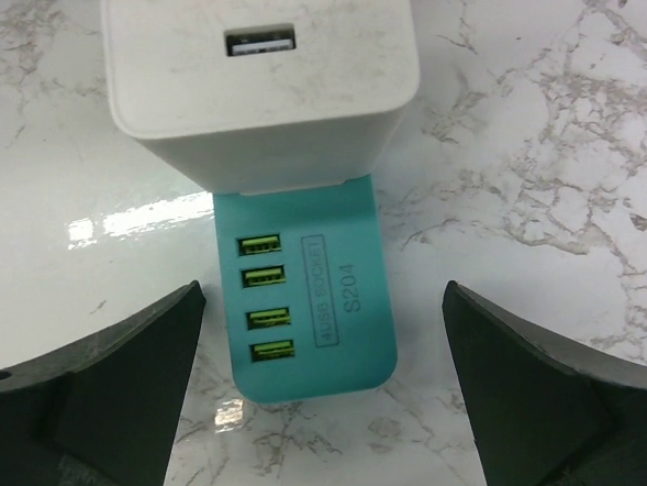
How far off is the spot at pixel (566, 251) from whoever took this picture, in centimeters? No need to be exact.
About 16 centimeters from the camera.

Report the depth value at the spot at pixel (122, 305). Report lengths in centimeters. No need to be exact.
Looks like 15 centimeters.

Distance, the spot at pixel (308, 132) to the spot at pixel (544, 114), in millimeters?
Best guess: 126 millimeters.

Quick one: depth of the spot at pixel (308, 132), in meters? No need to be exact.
About 0.08 meters from the camera.

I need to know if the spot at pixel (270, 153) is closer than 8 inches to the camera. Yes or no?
Yes.

